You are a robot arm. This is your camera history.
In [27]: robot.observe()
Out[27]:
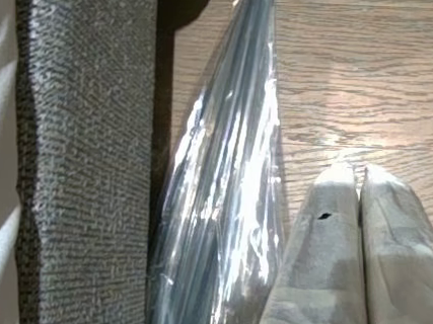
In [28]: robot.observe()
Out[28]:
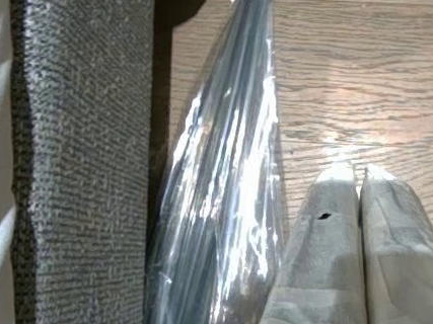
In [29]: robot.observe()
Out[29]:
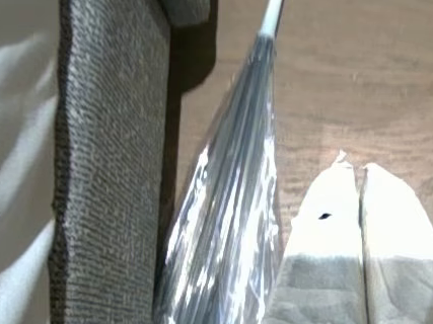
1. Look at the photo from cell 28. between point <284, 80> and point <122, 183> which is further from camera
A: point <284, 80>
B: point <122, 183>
A: point <284, 80>
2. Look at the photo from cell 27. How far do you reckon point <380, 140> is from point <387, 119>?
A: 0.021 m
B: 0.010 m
A: 0.021 m
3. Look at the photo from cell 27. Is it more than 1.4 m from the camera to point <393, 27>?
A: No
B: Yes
A: No
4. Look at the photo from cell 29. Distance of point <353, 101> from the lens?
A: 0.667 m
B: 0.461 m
A: 0.667 m
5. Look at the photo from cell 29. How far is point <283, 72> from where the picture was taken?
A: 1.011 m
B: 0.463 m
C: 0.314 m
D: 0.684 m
D: 0.684 m
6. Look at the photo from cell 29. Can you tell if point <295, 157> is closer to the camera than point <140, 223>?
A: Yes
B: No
B: No
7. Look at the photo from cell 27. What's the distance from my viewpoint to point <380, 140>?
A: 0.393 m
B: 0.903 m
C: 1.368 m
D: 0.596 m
D: 0.596 m
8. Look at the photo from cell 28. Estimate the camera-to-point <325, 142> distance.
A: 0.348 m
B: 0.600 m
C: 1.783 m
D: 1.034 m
B: 0.600 m
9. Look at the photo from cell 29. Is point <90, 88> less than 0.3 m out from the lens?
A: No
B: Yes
A: No
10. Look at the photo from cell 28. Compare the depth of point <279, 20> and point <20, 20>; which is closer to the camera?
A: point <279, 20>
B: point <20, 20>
B: point <20, 20>
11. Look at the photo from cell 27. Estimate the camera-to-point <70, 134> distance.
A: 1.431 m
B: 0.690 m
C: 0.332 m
C: 0.332 m
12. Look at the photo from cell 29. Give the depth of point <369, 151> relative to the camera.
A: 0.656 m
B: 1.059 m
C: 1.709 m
A: 0.656 m
